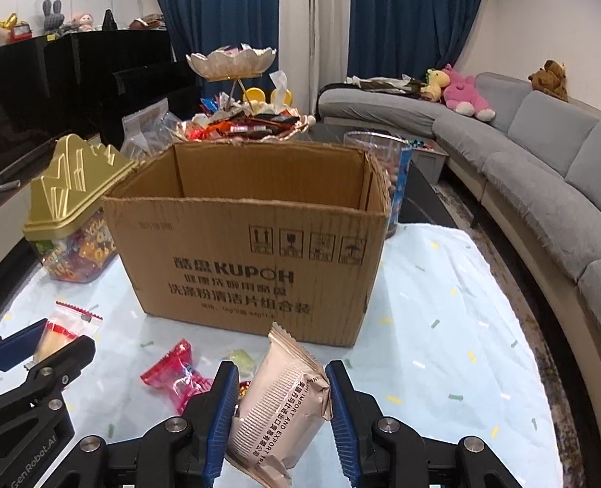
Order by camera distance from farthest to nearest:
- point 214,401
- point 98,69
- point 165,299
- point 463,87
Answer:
point 463,87, point 98,69, point 165,299, point 214,401

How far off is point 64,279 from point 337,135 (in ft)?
2.750

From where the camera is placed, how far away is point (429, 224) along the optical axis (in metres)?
0.475

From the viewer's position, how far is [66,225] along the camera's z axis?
28.2 cm

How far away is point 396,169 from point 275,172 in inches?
6.40

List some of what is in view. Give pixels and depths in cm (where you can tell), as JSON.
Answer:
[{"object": "red-pink packet", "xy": [176, 382], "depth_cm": 21.5}, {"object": "beige wrapped snack", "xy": [281, 414], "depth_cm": 9.1}, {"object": "clear jar", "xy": [392, 170]}, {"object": "grey sofa", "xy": [565, 189]}]

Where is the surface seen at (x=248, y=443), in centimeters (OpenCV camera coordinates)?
(-1.8, 6.9, 8.5)

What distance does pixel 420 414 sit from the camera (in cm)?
21.5

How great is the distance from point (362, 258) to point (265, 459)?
0.149 metres

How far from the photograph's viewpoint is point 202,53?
2116mm

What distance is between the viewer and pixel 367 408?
0.078 metres

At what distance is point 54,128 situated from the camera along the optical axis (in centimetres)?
120.9

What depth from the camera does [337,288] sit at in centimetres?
22.7

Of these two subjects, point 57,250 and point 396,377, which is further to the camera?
point 57,250

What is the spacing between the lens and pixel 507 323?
0.981ft

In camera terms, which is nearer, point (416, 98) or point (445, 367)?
point (445, 367)

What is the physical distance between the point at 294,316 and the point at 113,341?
203 mm

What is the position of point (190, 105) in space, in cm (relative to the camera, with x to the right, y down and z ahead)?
(-87.5, -118.7, 216.3)
